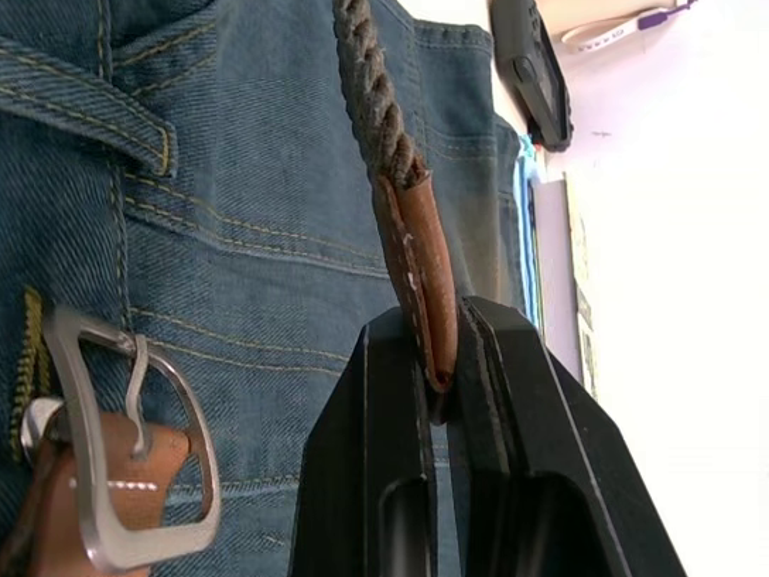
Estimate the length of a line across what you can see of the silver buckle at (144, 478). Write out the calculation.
Actual span ≈ 4.5 cm
Opposite edges: (117, 330), (160, 561)
Span in the image = √((160 - 117)² + (561 - 330)²) = 235 px
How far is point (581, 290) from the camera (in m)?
0.51
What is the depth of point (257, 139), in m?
0.18
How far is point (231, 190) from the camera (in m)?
0.17
